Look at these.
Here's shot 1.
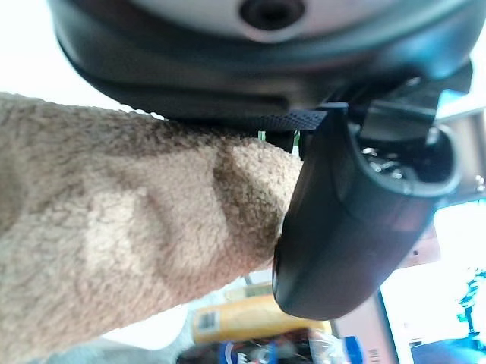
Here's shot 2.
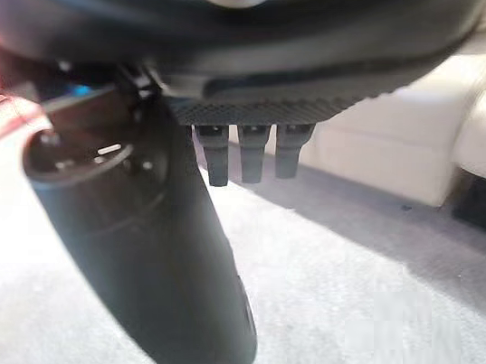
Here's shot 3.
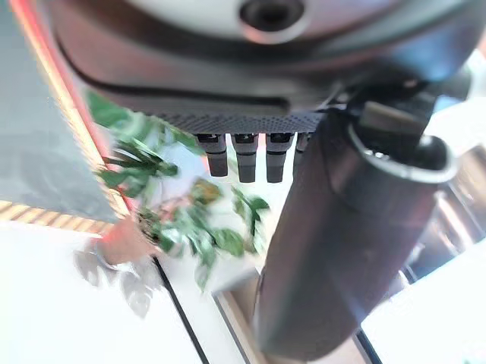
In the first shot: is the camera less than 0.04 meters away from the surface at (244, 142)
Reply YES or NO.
NO.
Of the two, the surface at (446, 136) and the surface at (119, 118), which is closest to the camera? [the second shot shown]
The surface at (119, 118).
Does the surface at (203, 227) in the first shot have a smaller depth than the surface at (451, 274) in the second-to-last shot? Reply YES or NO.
YES.
